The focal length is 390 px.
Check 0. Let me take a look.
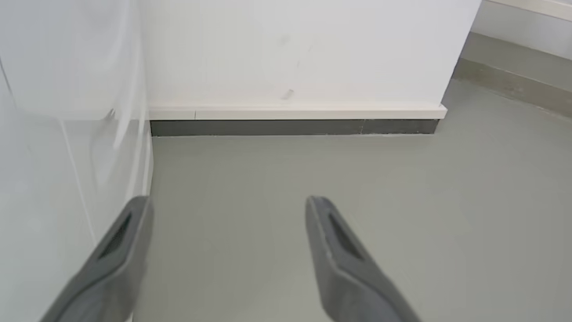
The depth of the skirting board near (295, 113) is 0.881 m.
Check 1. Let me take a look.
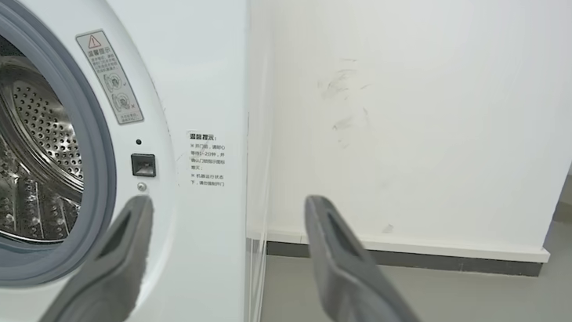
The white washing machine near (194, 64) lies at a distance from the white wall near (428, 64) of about 0.685 m.
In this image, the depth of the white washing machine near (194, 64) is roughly 0.301 m.
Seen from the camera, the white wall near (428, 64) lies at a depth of 0.872 m.
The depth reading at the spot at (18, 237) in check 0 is 0.237 m.
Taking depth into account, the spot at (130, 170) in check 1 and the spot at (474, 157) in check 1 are 0.800 m apart.
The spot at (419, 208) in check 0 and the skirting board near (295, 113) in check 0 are 0.316 m apart.
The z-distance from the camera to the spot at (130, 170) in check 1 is 0.356 m.
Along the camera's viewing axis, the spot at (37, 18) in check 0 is 0.219 m out.
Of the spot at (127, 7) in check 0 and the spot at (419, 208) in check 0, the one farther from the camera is the spot at (419, 208) in check 0.
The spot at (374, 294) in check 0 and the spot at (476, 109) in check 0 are 1.166 m apart.
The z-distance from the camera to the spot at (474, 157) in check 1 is 0.931 m.
